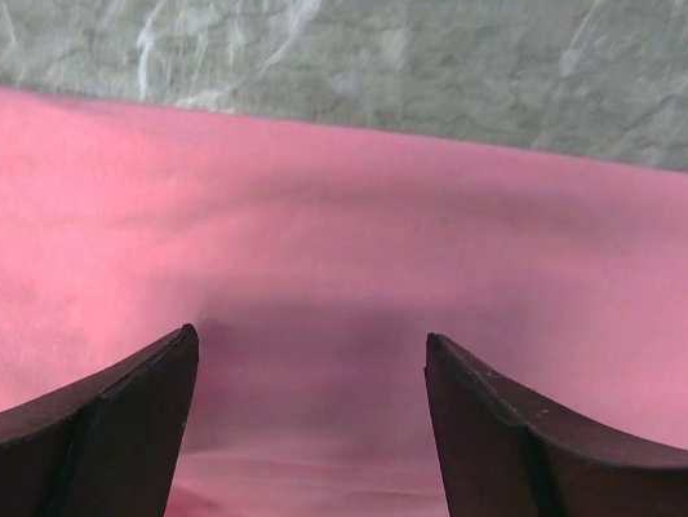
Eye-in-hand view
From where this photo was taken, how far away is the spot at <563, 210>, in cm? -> 16.4 cm
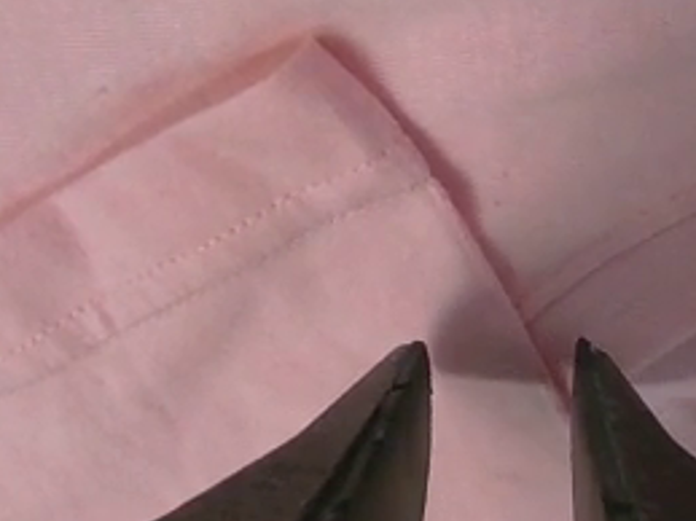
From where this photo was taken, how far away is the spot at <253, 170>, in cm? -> 15.7 cm
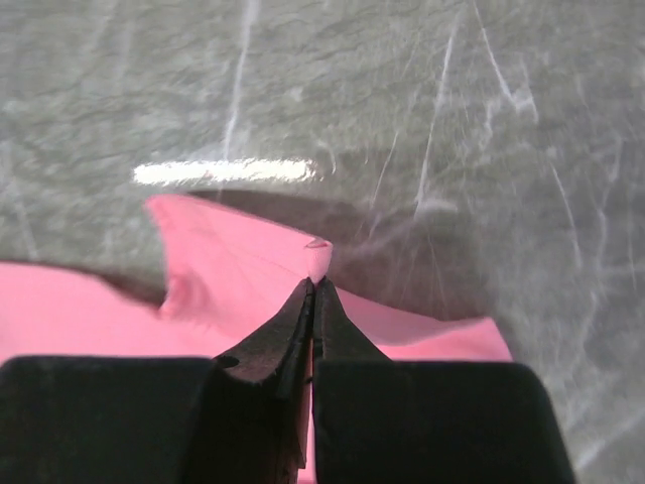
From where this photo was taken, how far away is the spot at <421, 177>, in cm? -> 21.8 cm
